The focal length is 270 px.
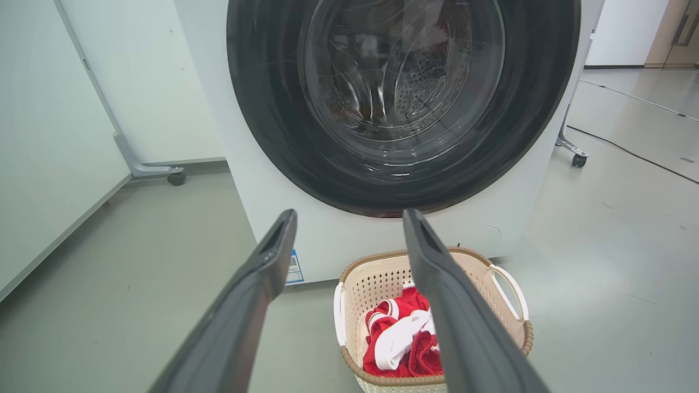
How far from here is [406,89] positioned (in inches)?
17.92

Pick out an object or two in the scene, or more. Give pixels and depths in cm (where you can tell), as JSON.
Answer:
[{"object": "basket", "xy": [376, 284], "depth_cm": 55.1}, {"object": "dark cable", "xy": [628, 152]}]

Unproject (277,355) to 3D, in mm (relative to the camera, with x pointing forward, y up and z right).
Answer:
(536, -295, -149)

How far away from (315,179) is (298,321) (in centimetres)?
33.9

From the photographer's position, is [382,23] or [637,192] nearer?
[382,23]

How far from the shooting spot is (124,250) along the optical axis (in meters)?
0.818

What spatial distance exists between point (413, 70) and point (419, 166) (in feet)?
0.519

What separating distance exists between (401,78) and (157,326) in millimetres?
739

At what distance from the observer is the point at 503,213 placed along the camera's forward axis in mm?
563

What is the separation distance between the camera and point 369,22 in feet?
1.258

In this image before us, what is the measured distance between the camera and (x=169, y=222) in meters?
0.940

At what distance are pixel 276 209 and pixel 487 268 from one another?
41.7 centimetres

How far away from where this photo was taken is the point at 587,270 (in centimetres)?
67.1

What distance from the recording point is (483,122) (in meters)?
0.449

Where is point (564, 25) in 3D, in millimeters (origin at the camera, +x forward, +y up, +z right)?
(346, 254, 292)

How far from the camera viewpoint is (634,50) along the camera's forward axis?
2082 millimetres

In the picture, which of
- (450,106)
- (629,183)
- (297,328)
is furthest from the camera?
(629,183)

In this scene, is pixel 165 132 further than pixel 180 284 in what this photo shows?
Yes
